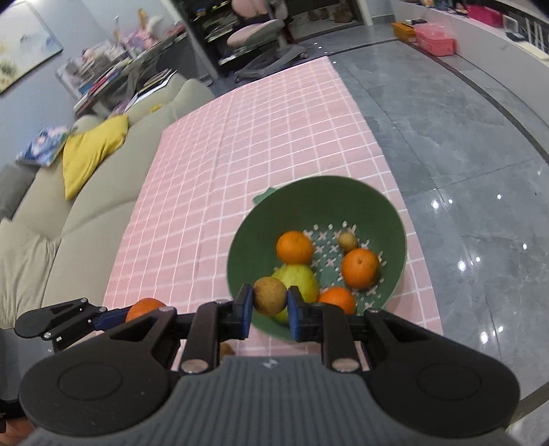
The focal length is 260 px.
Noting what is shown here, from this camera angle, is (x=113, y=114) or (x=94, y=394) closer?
(x=94, y=394)

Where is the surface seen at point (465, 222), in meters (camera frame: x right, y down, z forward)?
(0.612, -0.026, 0.644)

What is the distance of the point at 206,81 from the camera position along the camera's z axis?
7.764 ft

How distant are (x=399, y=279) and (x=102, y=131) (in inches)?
57.77

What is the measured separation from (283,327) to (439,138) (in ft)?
3.340

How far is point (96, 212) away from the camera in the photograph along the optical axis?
0.785 meters

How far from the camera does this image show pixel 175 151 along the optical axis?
0.733 m

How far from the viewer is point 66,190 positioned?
997 mm

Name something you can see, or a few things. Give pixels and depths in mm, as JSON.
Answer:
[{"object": "small brownish round fruit", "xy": [270, 296], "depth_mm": 130}, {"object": "green bowl", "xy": [247, 247], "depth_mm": 320}]

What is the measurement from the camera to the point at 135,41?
1.684 metres

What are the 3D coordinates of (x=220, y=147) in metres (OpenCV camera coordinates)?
(-0.129, -0.212, 0.617)

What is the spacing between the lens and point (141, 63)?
1312mm

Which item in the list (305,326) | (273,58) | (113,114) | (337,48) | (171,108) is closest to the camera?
(305,326)

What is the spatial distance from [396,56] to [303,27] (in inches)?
77.13

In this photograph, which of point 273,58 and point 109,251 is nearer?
point 109,251

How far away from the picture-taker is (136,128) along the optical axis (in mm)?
1088

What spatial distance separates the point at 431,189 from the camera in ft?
2.489

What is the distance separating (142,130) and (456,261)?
1.319 metres
